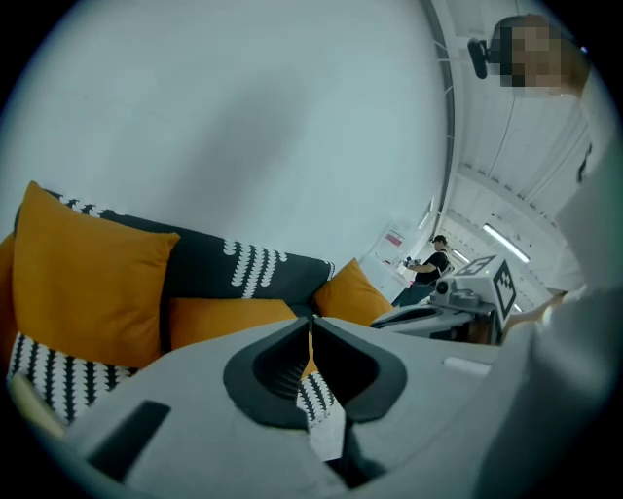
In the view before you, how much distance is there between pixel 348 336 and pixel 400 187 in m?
1.397

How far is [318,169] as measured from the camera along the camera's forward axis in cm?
58.9

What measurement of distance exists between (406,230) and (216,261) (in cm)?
144.6

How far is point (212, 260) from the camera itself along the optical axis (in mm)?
454

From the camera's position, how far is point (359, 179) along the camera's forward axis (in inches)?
30.35

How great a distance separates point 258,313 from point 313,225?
0.495 m

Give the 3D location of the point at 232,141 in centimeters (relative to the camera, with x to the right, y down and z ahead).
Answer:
(-23.8, -31.5, 35.5)

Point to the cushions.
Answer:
(82,273)

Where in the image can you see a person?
(428, 263)

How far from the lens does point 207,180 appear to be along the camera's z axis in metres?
0.375

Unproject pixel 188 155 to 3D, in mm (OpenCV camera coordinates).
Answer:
(-348, -257, 302)

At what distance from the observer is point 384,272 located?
1.245 metres

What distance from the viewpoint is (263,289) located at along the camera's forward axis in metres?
0.647

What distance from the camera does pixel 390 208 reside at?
3.916 ft

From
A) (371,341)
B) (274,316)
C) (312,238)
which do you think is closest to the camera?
(371,341)

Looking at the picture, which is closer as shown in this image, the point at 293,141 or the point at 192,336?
the point at 192,336

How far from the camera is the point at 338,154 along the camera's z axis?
1.961ft

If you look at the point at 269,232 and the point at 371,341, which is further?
the point at 269,232

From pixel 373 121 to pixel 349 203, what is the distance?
0.470 metres
